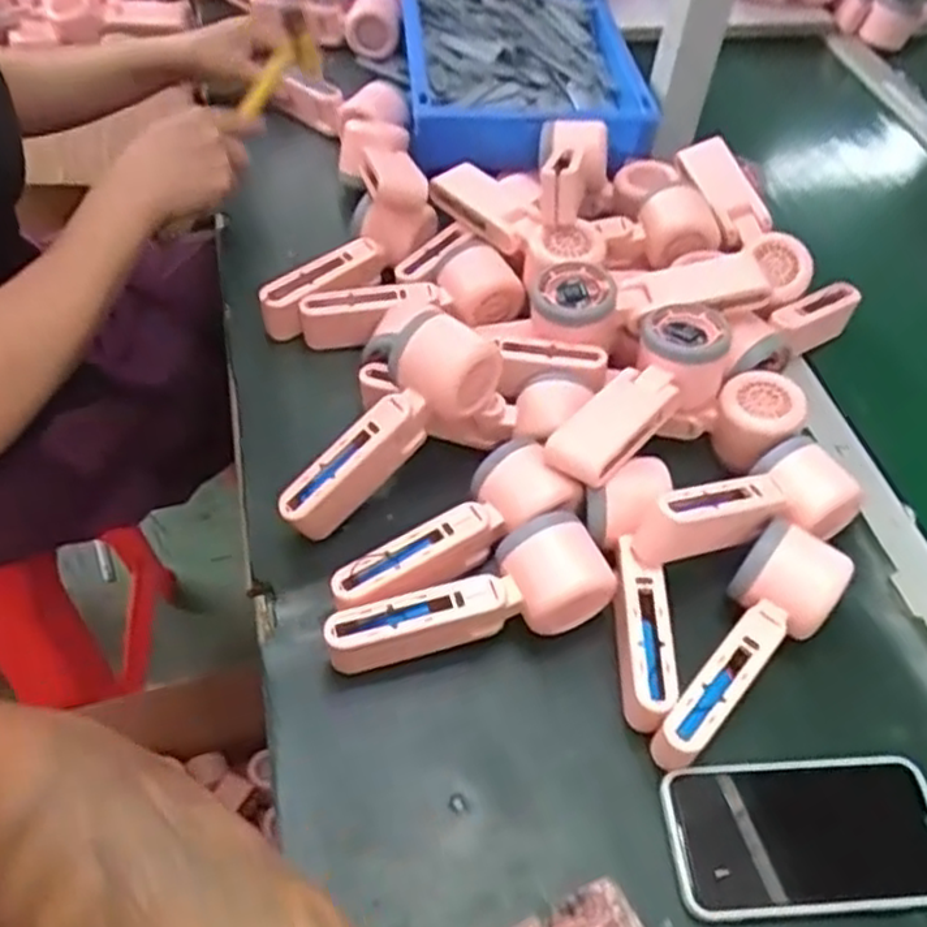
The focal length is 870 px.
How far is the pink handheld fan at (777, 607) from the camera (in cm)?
49.7
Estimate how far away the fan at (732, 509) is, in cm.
53.4
